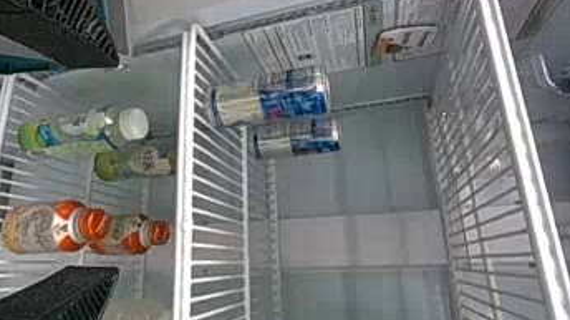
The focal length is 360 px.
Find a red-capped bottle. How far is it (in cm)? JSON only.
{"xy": [45, 227], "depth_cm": 42.7}
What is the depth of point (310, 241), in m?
0.627
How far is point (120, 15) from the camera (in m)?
0.378
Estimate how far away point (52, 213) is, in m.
0.434
